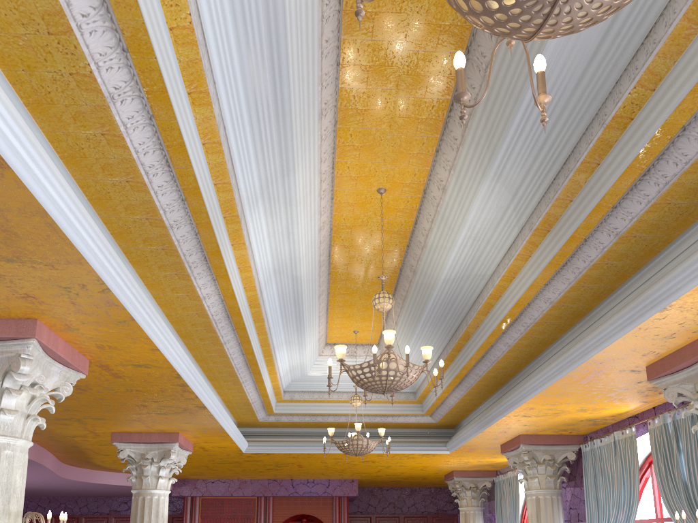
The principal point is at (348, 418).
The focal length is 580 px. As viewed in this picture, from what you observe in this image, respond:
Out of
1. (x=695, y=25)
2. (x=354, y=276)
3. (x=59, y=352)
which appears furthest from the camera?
(x=354, y=276)

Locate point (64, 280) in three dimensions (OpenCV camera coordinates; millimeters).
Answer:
(-1892, -914, 3882)

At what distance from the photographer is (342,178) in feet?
18.3

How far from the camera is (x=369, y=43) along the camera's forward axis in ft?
13.4

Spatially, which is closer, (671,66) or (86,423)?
(671,66)

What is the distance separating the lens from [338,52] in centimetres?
412

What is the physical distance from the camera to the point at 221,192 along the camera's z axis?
4.36 meters

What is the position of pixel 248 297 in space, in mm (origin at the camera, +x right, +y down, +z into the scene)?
(-1067, -1286, 6197)

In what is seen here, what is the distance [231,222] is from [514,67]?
236 centimetres

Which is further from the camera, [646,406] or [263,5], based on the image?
[646,406]

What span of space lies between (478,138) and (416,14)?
3.37 feet

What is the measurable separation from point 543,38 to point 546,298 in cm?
419

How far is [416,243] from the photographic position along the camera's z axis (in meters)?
6.57

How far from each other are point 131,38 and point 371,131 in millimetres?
2549

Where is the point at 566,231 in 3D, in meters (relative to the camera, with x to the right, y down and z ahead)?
(1.73, -1.49, 4.65)

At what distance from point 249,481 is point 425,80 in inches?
496

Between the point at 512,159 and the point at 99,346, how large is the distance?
3.81m

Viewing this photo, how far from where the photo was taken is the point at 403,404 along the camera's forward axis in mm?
10950

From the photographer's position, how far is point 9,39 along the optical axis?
268cm

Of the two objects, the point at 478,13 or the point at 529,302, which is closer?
the point at 478,13

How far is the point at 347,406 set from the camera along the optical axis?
1090 centimetres

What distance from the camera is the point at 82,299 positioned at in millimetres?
4171

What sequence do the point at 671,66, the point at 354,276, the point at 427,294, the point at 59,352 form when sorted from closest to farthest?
the point at 671,66 < the point at 59,352 < the point at 427,294 < the point at 354,276
